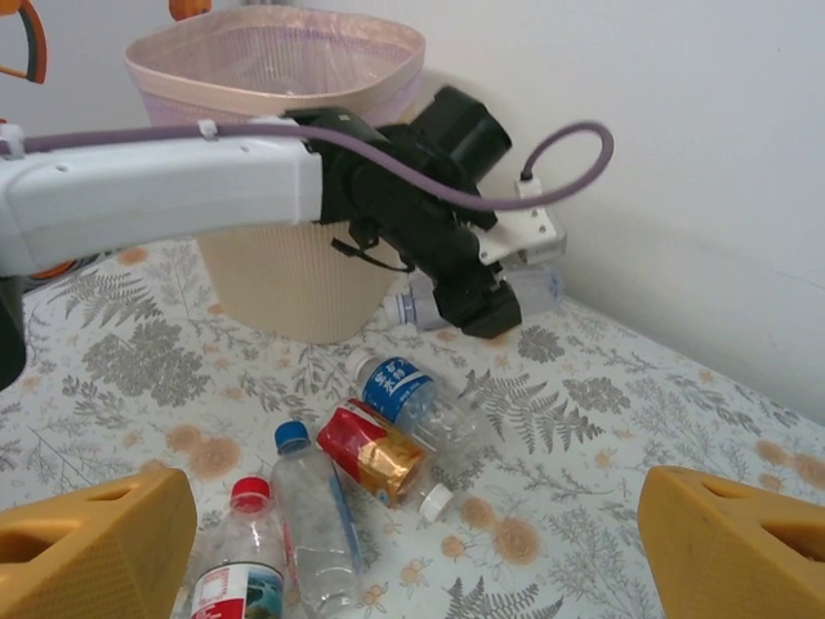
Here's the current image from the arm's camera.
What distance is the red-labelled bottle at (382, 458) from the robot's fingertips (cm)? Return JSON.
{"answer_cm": 35.6}
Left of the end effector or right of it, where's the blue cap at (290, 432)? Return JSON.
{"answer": "left"}
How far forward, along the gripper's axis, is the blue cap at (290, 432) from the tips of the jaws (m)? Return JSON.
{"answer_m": 0.299}
